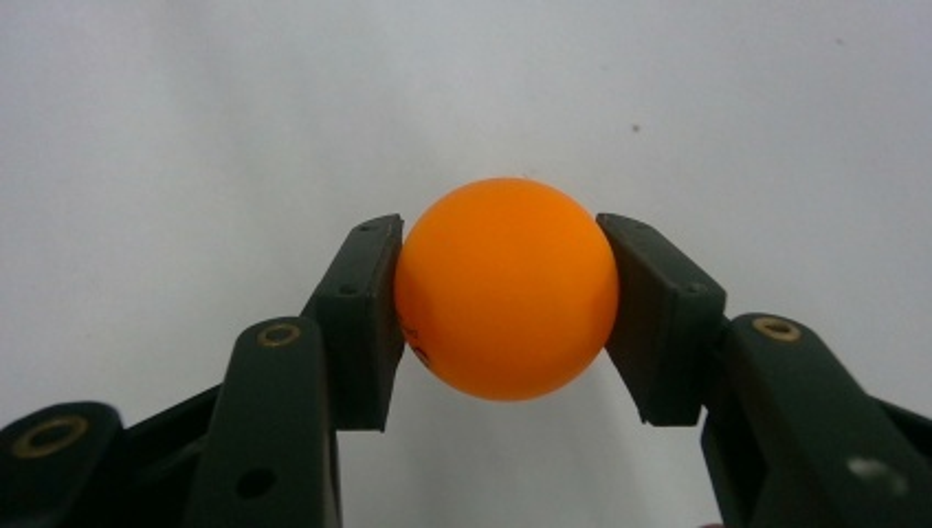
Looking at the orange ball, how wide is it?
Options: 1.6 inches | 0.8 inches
1.6 inches
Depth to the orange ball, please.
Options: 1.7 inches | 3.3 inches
3.3 inches
